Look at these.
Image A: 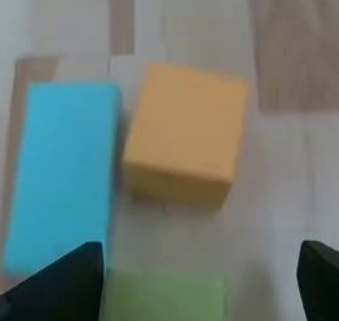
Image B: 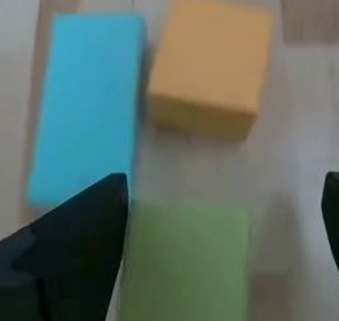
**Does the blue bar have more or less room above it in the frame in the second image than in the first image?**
less

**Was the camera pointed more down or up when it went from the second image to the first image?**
up

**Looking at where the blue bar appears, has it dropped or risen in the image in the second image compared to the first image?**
risen

